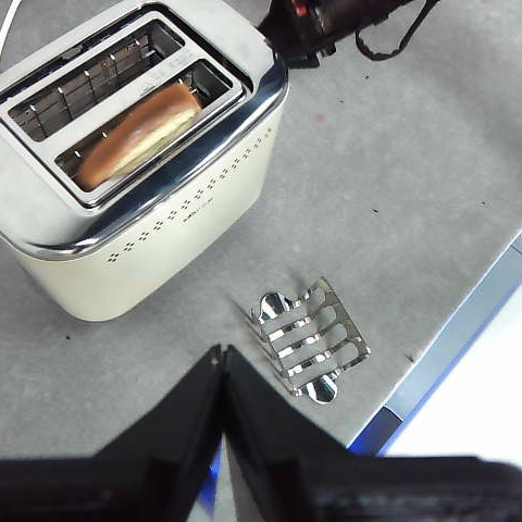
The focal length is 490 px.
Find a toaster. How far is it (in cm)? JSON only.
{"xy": [101, 245], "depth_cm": 31.9}
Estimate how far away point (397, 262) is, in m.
0.522
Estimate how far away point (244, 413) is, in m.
0.092
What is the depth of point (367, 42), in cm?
63.2
